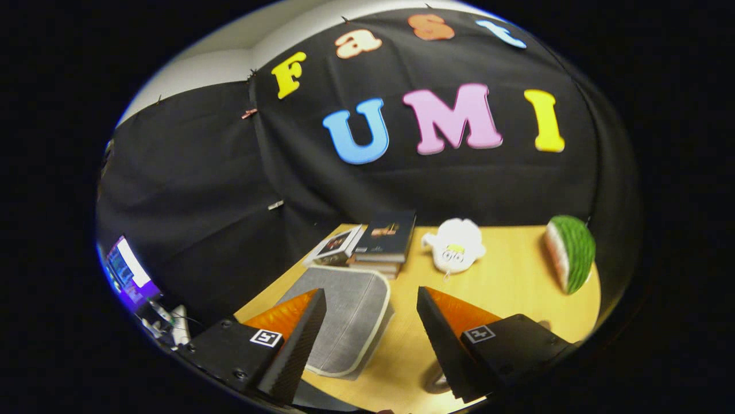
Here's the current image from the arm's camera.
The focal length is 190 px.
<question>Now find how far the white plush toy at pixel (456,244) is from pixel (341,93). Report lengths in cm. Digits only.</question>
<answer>88.6</answer>
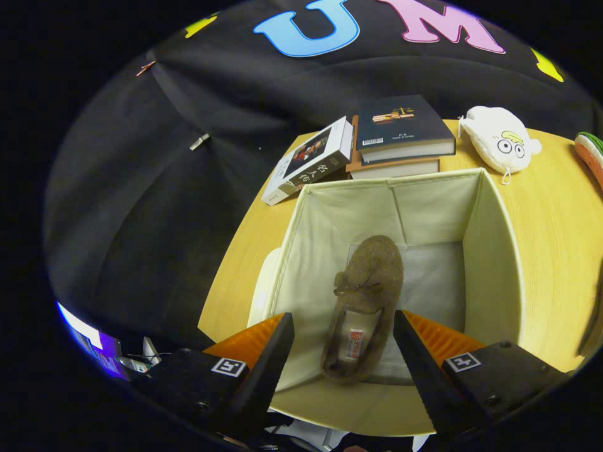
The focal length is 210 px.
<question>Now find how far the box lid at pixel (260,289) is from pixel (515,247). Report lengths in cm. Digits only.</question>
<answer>42.1</answer>
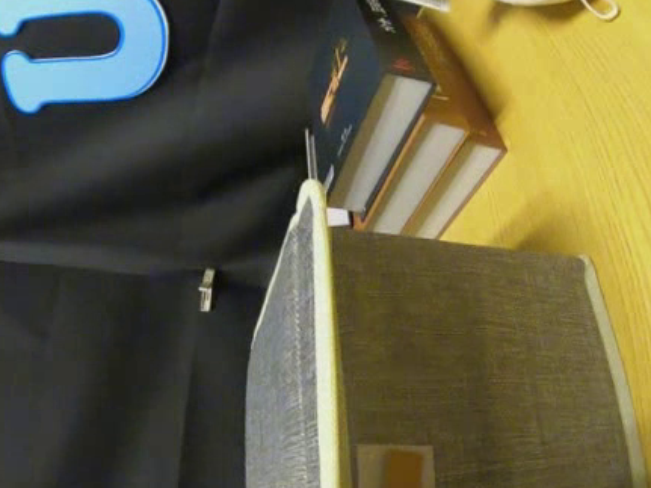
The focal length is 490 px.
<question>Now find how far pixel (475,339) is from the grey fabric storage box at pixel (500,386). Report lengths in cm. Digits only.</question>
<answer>2.6</answer>
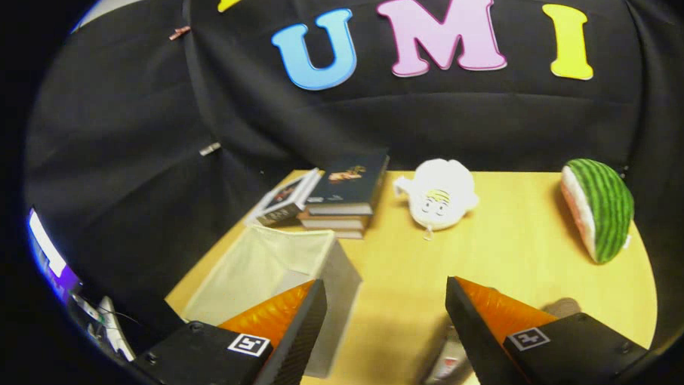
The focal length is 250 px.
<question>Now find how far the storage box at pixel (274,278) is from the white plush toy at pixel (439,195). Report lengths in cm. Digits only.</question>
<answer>40.9</answer>
